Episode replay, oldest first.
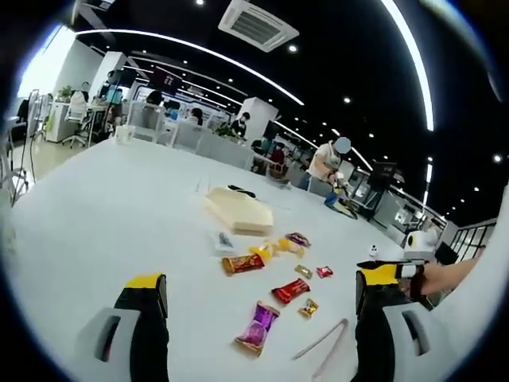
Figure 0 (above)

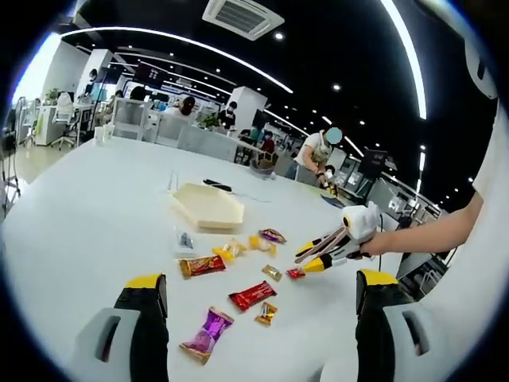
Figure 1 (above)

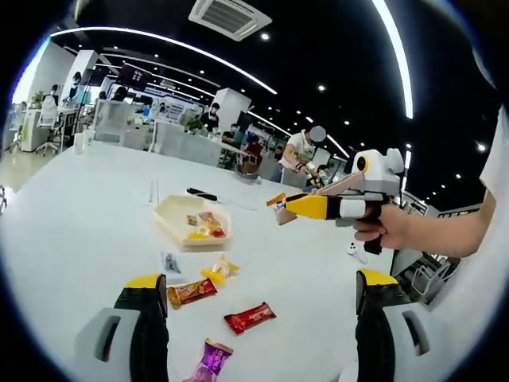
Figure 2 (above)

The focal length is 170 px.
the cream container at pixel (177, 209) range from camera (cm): 44
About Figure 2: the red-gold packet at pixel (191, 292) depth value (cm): 22
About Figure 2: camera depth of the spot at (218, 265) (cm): 30
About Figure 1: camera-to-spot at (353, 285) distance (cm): 38
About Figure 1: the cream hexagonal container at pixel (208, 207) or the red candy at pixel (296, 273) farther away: cream hexagonal container
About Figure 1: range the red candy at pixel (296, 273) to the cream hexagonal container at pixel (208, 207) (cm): 30
